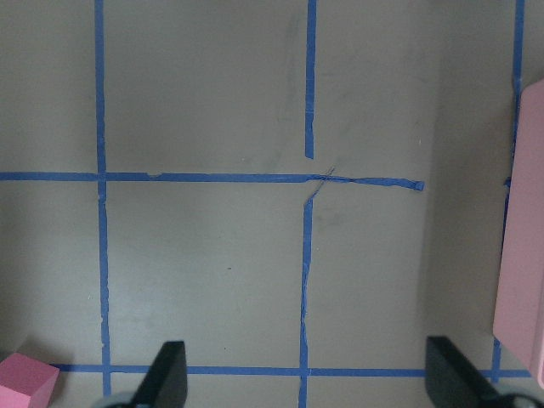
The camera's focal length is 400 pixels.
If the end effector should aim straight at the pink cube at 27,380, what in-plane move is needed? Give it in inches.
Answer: Left: 11.5 inches, down: 6.6 inches
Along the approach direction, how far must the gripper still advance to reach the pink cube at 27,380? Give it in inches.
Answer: 10.3 inches
